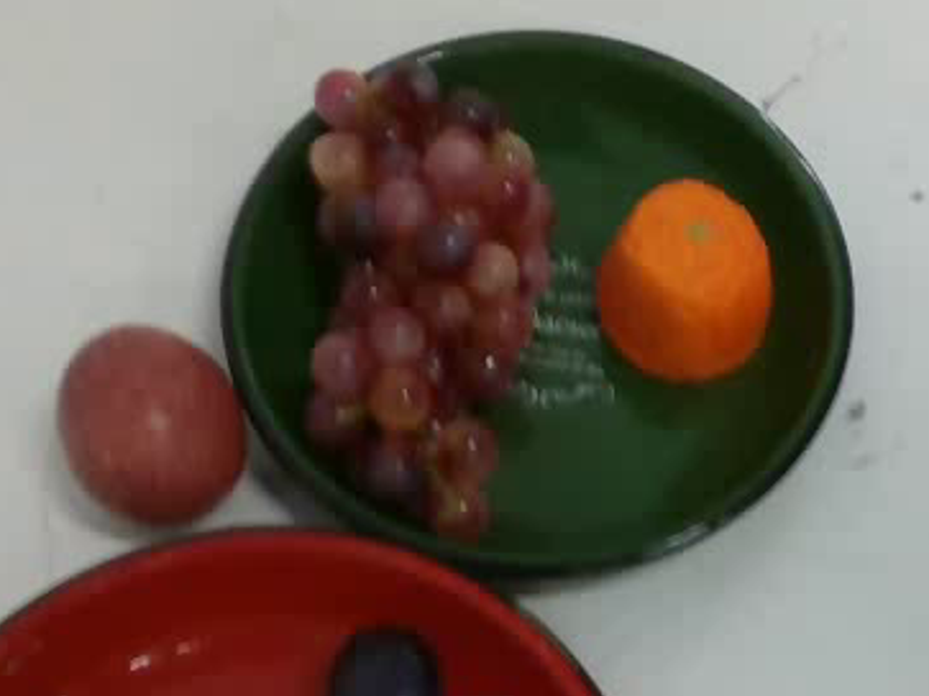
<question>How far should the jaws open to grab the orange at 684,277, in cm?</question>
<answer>6.2 cm</answer>
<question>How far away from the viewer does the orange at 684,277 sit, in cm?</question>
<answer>52.8 cm</answer>
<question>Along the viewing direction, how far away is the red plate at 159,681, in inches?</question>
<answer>19.9 in</answer>
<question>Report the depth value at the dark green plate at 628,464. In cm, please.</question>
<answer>55.0 cm</answer>
